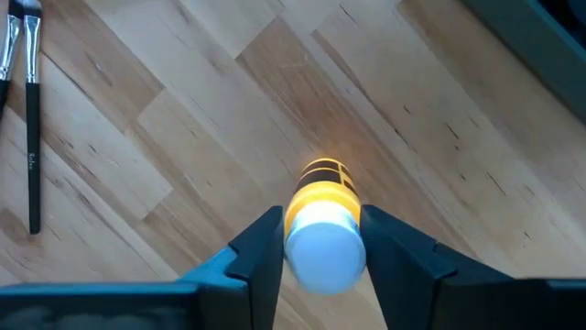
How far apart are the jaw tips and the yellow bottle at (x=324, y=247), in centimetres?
Looks like 1.8 centimetres.
